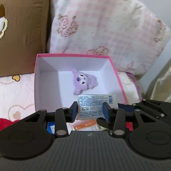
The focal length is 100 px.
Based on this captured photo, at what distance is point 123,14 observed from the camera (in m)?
0.252

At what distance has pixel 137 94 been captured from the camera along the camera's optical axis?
1.524ft

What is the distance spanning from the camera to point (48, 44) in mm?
330

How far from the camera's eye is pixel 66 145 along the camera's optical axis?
4.8 centimetres

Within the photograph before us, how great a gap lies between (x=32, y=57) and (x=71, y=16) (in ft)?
0.616

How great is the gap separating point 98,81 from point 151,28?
35.1 cm

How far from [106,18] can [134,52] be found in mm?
234

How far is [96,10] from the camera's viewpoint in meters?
0.232

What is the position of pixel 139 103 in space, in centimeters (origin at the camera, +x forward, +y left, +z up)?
(17.5, -10.8, -3.8)

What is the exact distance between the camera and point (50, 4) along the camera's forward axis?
225 mm

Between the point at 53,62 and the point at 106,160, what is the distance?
1.167 feet

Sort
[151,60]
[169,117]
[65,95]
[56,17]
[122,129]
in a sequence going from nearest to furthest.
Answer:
[122,129] < [169,117] < [56,17] < [65,95] < [151,60]

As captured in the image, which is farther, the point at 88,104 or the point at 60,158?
the point at 88,104

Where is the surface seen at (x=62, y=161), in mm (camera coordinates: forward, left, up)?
(37, 12, -38)

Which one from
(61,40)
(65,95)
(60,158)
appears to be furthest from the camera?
(65,95)

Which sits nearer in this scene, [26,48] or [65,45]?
[26,48]

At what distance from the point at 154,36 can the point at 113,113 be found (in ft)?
1.498

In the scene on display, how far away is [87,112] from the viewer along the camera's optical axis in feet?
0.483

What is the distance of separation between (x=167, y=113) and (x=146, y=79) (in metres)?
0.873

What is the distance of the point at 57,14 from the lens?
0.235 metres

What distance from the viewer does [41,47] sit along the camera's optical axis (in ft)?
0.988

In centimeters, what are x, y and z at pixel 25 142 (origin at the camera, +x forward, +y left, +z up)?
(4.5, 3.8, -3.6)

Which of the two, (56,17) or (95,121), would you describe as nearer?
(56,17)
